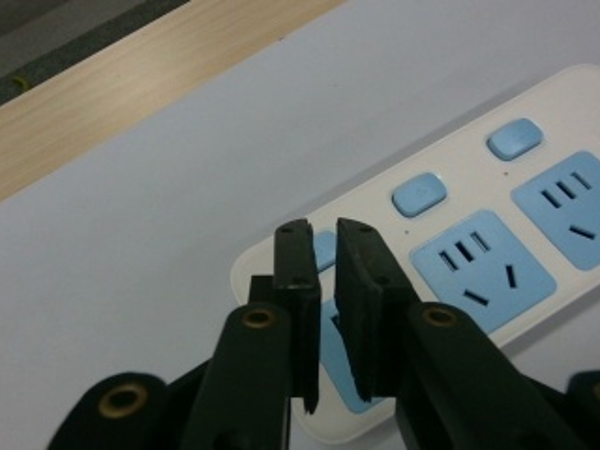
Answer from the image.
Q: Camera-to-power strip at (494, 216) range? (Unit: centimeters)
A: 13.9 cm.
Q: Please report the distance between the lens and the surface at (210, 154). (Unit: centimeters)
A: 20.3 cm.
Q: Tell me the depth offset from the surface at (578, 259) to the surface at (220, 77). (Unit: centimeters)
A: 9.3 cm.
